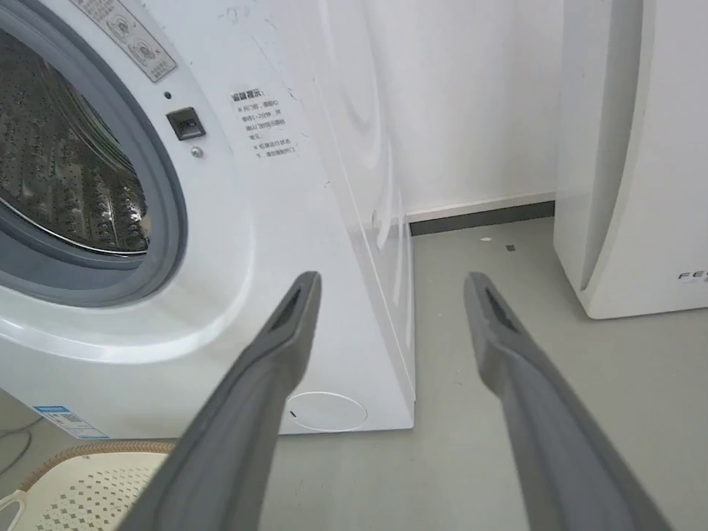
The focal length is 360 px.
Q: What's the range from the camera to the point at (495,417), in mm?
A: 519 millimeters
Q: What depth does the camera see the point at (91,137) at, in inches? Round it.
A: 22 inches
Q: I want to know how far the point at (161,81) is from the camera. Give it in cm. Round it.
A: 27 centimeters
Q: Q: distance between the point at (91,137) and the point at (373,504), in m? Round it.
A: 0.67 meters
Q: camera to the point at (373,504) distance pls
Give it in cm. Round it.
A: 48 centimeters
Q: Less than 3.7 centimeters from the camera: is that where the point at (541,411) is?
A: no
